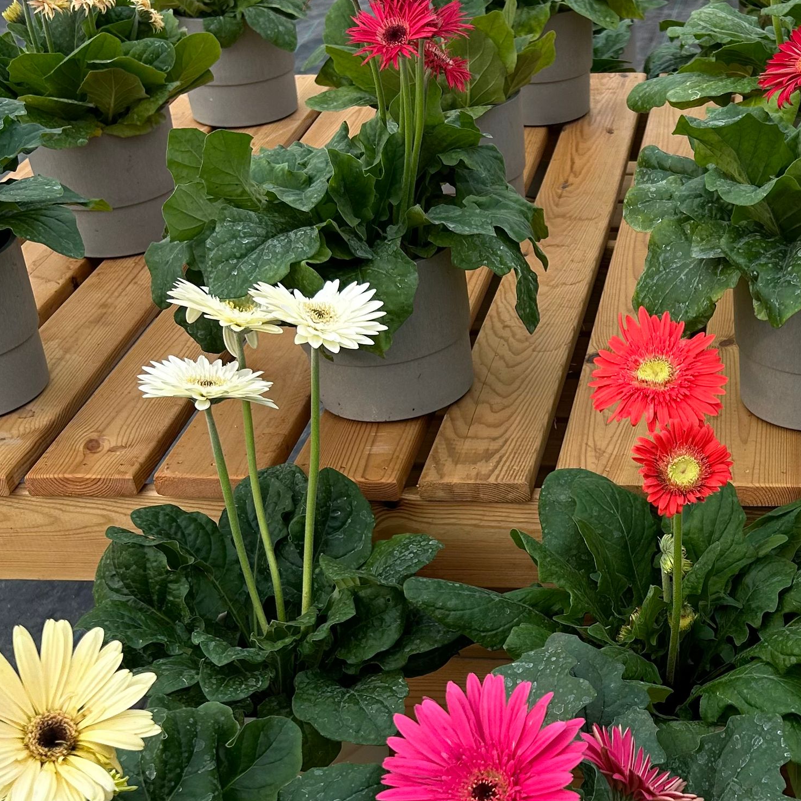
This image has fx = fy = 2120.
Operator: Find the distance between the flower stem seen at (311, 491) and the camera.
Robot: approx. 1.28 m
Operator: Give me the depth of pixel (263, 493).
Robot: approx. 1.43 m
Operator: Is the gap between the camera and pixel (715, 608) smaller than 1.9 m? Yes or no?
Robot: yes
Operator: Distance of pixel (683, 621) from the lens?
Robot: approx. 1.32 m
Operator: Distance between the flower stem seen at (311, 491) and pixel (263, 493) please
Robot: approx. 0.16 m
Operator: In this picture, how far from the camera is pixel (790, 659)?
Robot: approx. 1.31 m
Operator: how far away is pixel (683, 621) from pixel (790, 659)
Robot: approx. 0.07 m
